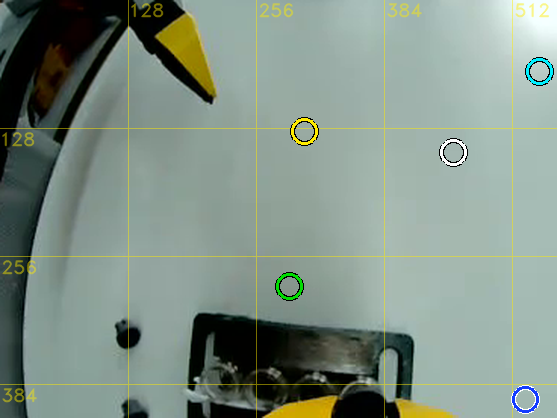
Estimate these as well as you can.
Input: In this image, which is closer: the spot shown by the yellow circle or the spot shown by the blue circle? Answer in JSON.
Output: {"value": "spot shown by the blue circle"}
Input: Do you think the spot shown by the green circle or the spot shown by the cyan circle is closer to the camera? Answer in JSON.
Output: {"value": "spot shown by the green circle"}
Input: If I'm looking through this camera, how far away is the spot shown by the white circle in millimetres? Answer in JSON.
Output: {"value_mm": 219}
